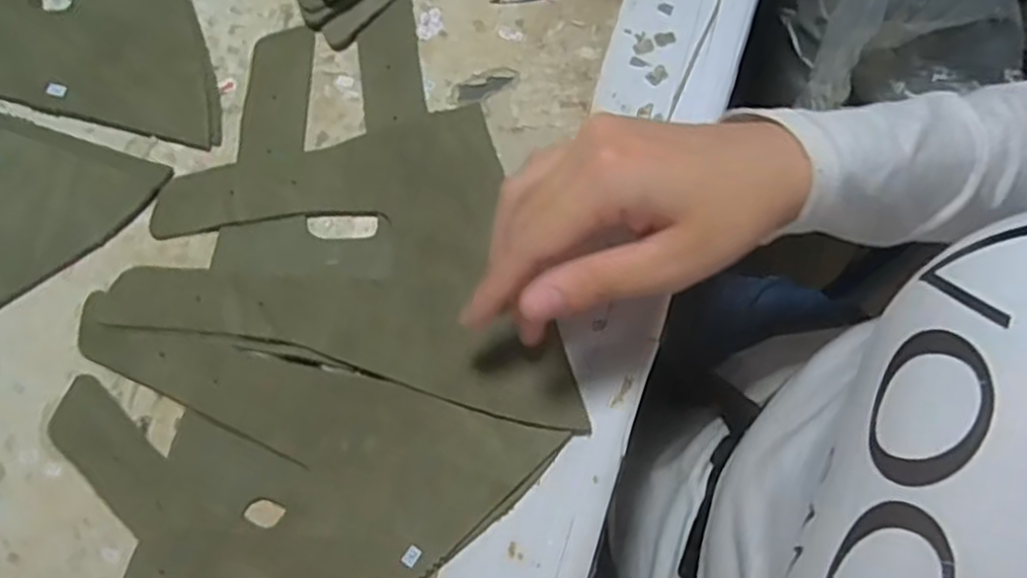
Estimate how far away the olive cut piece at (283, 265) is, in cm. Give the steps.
Edges: (87, 317), (586, 429)
Physical size ~ 23.6 cm
Size in the image = sqrt((586 - 87)**2 + (429 - 317)**2) = 511 px
Focal length ~ 730 px
Distance = focal length * physical size / size in the image = 730 * 23.6 / 511 = 33.7 cm
